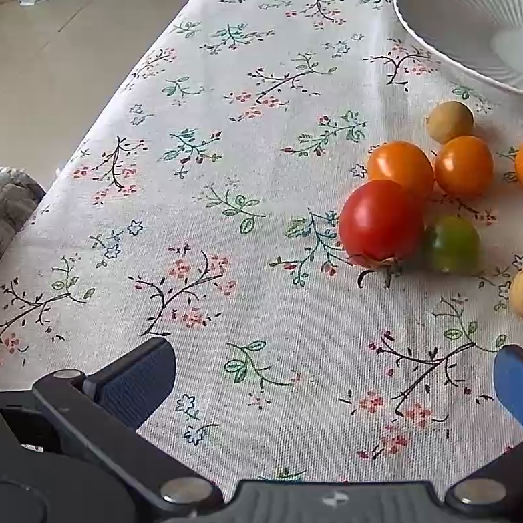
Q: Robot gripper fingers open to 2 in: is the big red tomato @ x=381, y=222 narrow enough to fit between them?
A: yes
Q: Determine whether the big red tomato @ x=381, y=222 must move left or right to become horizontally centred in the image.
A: left
